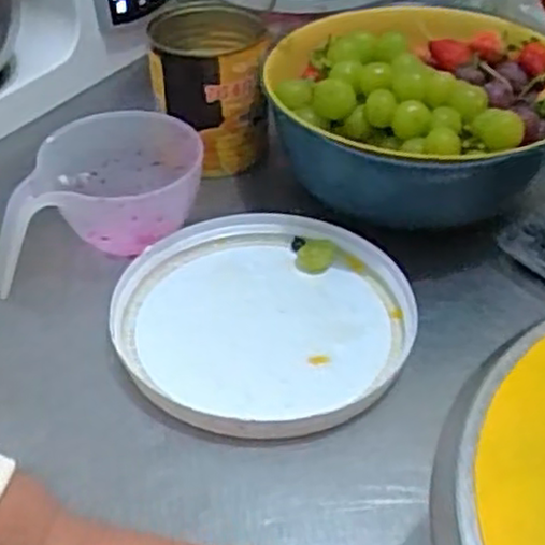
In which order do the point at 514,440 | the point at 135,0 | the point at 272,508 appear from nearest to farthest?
the point at 514,440 → the point at 272,508 → the point at 135,0

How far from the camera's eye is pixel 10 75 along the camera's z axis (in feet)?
2.487

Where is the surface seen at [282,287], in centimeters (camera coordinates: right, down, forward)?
(0.7, 1.2, 59.4)

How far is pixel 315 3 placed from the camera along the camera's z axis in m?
0.770

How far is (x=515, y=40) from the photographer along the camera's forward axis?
0.679m

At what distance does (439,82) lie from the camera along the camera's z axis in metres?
0.591

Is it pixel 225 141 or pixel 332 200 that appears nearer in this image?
pixel 332 200

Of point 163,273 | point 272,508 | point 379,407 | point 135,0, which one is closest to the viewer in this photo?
point 272,508

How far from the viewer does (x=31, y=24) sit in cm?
80.3

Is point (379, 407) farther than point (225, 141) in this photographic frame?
No

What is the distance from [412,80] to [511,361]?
0.293 metres

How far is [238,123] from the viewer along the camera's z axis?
0.678 meters

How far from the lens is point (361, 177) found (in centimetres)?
57.8

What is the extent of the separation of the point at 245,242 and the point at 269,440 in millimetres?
193

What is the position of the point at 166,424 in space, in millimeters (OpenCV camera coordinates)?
(-66, 95, 489)

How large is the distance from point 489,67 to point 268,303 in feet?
0.869

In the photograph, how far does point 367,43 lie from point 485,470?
424mm

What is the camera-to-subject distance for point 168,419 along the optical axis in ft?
1.607

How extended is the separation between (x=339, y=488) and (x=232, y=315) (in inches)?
6.55

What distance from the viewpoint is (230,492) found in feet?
1.502

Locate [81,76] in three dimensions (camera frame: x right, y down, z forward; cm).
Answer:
(-19.6, -19.9, 82.4)

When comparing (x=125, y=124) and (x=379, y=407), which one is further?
(x=125, y=124)

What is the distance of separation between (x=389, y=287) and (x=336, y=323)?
50mm
